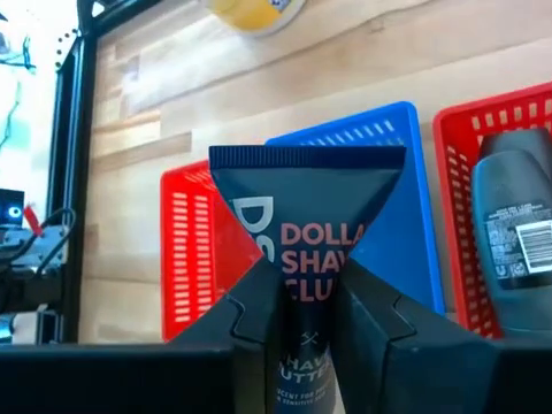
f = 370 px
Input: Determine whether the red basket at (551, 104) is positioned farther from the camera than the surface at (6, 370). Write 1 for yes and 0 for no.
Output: 1
